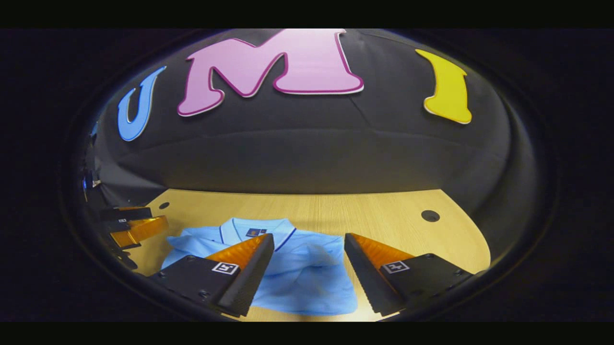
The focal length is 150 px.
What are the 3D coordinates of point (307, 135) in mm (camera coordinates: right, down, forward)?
(0, -108, 273)

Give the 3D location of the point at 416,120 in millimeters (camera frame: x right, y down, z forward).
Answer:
(237, -156, 208)

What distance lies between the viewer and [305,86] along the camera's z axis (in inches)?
7.27

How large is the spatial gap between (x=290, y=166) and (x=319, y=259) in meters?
0.242

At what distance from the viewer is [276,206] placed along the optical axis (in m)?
0.406

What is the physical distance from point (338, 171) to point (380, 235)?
206 millimetres

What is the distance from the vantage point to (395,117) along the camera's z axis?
8.53 inches

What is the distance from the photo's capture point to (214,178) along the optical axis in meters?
0.388

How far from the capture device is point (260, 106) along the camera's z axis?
0.214 meters

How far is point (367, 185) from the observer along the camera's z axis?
39.9 cm

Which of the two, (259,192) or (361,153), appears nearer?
(361,153)

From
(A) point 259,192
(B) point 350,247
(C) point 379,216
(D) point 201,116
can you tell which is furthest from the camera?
(A) point 259,192

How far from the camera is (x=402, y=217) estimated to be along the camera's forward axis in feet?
1.027

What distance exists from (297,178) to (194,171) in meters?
0.343

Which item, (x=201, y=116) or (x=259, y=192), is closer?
(x=201, y=116)

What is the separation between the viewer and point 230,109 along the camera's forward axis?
21.1 centimetres

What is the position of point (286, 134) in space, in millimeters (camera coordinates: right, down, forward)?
(-41, -111, 270)

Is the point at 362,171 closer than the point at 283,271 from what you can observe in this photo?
No

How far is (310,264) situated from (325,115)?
0.307m

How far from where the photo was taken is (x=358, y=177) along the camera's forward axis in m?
0.369

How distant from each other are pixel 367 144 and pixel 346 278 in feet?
1.003

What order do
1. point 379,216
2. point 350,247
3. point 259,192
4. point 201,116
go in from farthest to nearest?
1. point 259,192
2. point 379,216
3. point 201,116
4. point 350,247

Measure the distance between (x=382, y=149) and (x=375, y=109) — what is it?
0.372ft
